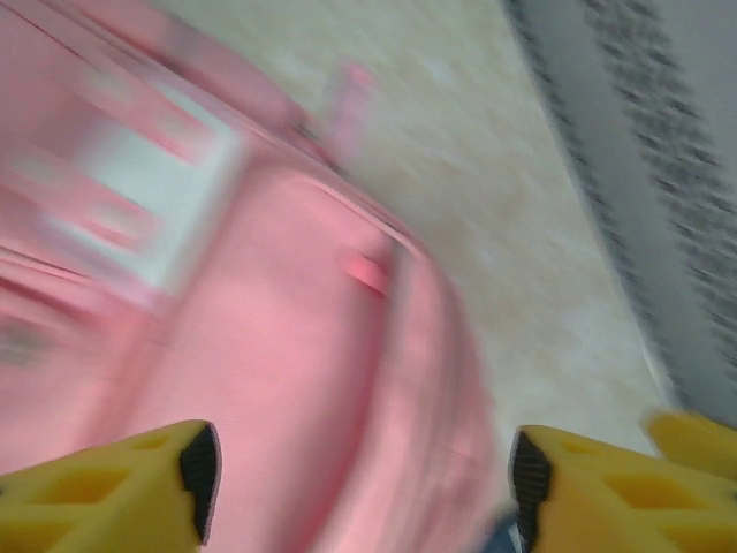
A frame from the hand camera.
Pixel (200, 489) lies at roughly 88 mm from the camera.
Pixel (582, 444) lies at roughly 81 mm from the camera.
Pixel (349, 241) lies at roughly 264 mm from the camera.
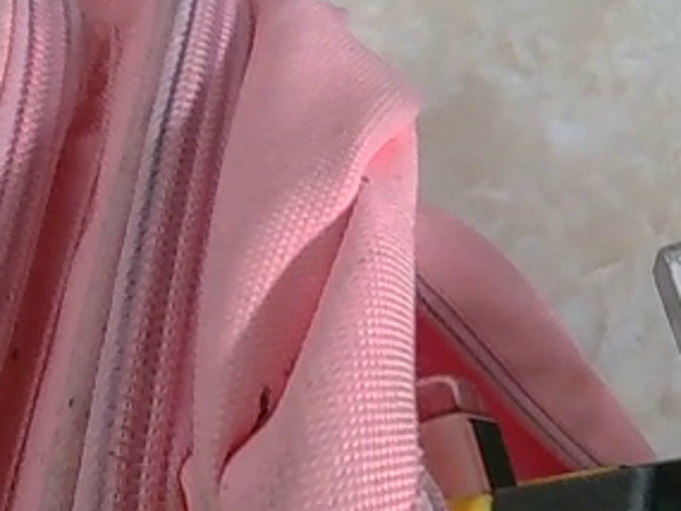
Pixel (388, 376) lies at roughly 82 mm from the camera.
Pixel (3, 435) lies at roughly 123 mm from the camera.
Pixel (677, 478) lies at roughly 230 mm from the camera.
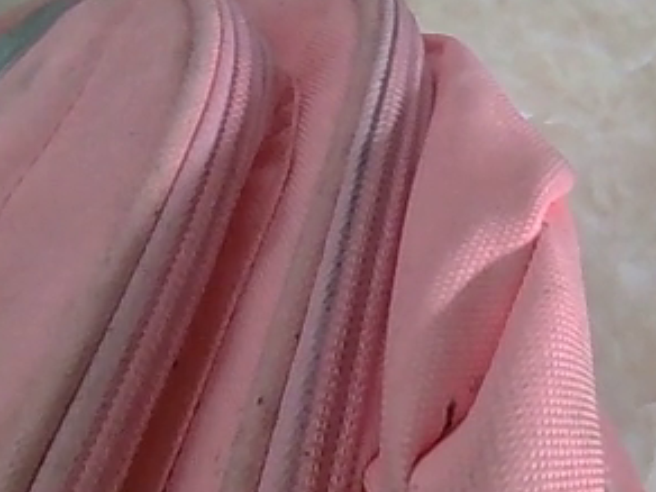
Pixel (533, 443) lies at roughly 75 mm from the camera.
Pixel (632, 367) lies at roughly 440 mm from the camera.
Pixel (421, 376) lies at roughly 87 mm from the camera.
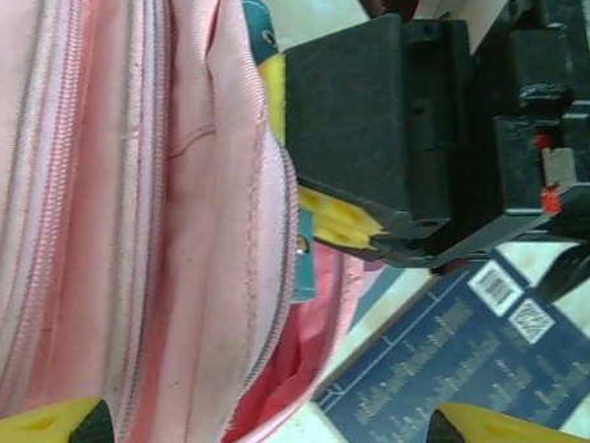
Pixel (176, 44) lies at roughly 145 mm from the camera.
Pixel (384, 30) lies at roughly 147 mm from the camera.
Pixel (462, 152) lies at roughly 142 mm from the camera.
